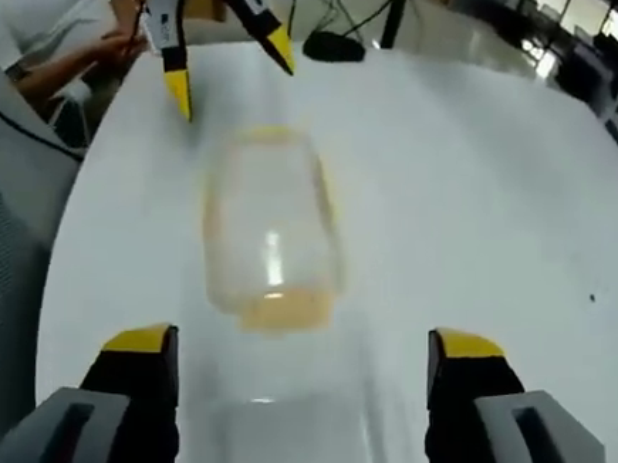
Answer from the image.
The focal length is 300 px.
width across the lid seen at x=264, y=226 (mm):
112
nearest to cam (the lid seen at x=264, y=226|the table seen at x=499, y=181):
lid
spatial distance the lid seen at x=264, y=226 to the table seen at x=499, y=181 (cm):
29
